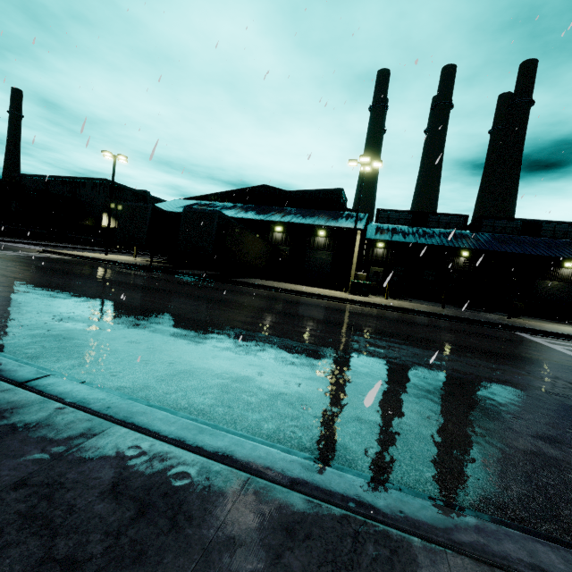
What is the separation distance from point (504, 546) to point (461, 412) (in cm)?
278

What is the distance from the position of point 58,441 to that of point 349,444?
102 inches

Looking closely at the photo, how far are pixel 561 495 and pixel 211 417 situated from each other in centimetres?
349

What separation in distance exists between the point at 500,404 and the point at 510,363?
3879mm

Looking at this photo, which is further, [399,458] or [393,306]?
[393,306]

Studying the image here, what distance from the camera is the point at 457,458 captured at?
10.0 feet

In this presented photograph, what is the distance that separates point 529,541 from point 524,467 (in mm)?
1647

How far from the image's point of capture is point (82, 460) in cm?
197

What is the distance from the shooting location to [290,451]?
105 inches

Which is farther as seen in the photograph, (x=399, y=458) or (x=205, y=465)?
(x=399, y=458)

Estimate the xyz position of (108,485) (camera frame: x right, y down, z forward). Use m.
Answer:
(-1.12, 1.26, 1.80)

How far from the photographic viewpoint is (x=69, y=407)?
8.38ft

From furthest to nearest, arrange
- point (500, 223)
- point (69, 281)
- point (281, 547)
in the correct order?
point (500, 223) → point (69, 281) → point (281, 547)

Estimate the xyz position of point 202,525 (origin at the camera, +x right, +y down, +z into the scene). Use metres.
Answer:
(-0.47, 1.36, 1.62)

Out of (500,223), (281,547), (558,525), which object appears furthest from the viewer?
(500,223)

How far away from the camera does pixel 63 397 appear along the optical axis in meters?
2.67

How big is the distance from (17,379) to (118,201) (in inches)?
3216

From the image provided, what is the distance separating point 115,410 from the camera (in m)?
2.57

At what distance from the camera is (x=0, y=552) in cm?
135

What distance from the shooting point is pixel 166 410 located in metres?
3.07

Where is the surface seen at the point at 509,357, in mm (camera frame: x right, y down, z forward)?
(6495, 2087, 8297)

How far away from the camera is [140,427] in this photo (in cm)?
238
